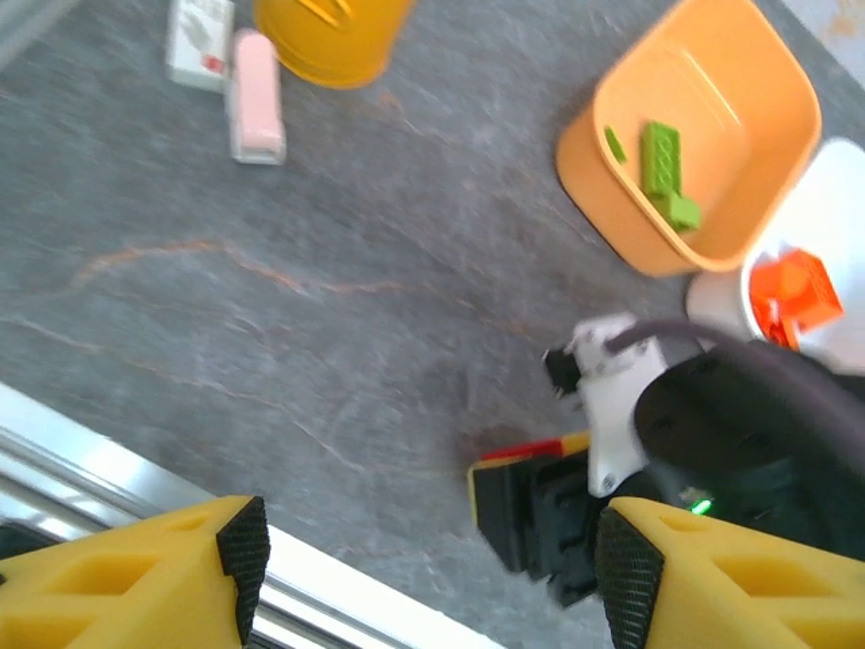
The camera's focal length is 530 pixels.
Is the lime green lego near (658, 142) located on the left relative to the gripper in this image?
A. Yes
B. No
B.
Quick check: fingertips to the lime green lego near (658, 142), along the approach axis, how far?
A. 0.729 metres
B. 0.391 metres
B.
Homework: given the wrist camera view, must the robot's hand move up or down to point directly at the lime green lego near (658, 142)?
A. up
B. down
A.
